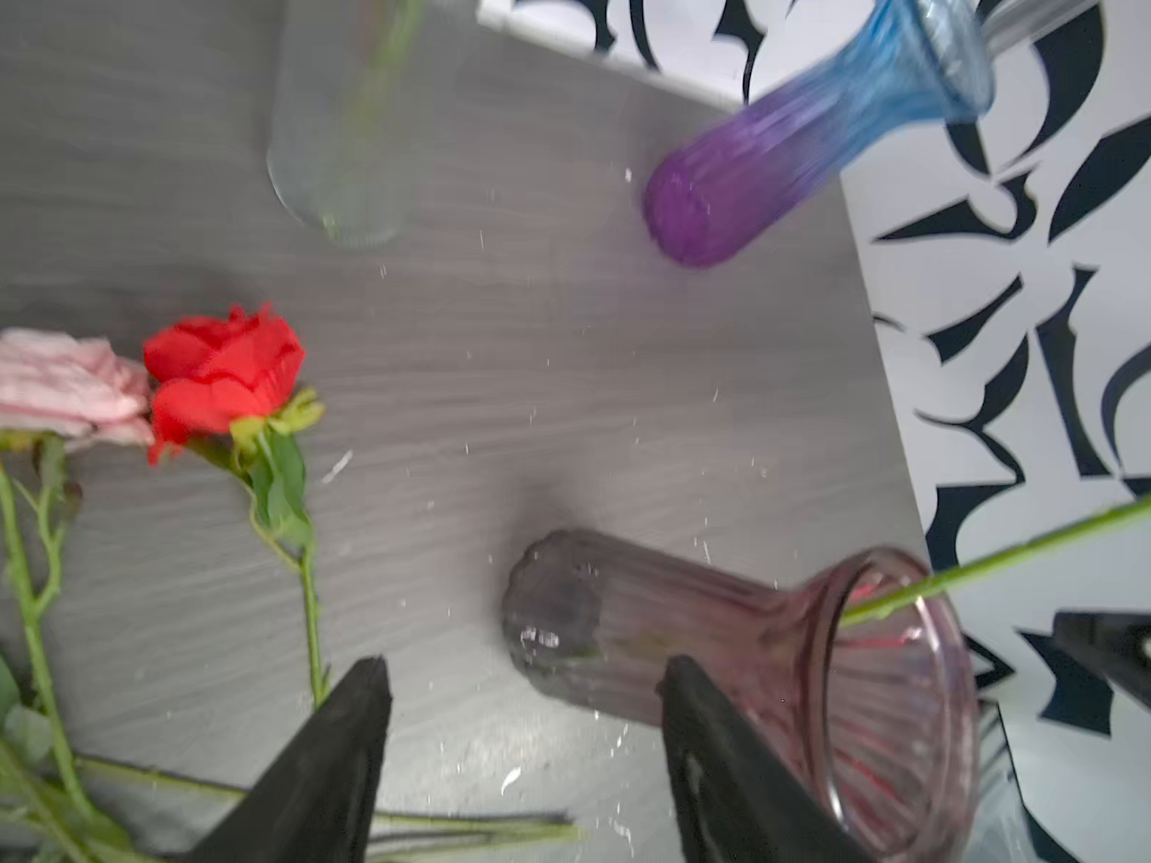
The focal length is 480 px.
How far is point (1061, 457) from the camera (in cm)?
53.8
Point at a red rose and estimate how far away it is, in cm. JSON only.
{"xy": [222, 367], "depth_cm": 21.9}
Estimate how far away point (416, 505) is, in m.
0.308
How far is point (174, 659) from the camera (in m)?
0.238
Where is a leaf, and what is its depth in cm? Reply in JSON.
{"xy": [25, 723], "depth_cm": 20.2}
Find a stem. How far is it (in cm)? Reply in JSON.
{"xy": [6, 762], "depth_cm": 19.4}
